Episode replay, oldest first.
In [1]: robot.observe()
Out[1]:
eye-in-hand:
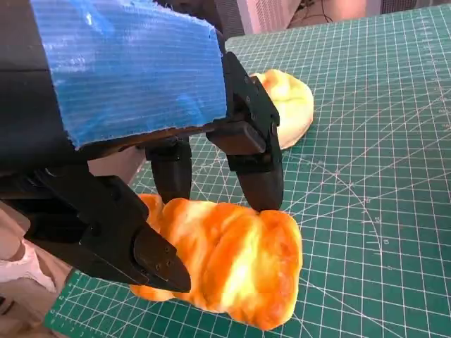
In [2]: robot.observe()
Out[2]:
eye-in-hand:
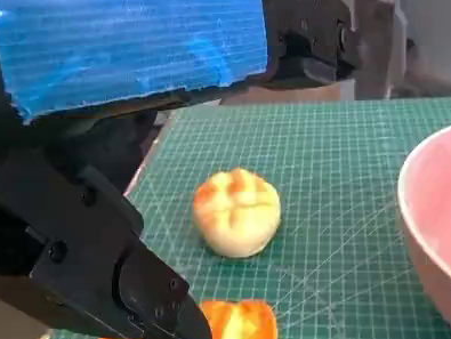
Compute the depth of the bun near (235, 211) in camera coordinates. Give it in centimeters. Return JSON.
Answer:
{"value_cm": 35.3}
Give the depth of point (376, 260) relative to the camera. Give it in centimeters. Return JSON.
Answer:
{"value_cm": 34.3}
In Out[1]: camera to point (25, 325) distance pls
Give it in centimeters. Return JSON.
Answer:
{"value_cm": 62.9}
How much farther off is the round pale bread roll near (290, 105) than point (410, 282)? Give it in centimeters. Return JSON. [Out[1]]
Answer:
{"value_cm": 7.3}
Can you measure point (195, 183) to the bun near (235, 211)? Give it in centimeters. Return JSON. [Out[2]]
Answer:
{"value_cm": 11.5}
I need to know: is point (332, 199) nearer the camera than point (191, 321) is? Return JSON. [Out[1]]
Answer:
{"value": false}
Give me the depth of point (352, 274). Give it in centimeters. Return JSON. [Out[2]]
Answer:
{"value_cm": 33.6}
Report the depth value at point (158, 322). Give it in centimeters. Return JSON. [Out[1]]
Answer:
{"value_cm": 16.9}
